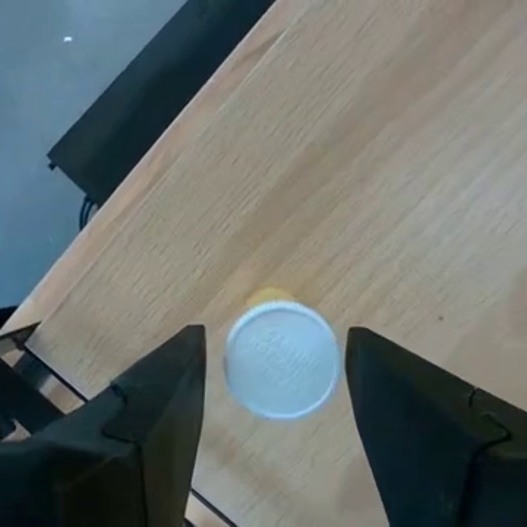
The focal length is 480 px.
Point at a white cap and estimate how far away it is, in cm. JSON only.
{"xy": [280, 359], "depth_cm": 10.5}
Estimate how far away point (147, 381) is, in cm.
7.6
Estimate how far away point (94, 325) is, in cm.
16.8
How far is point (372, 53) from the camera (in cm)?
15.9
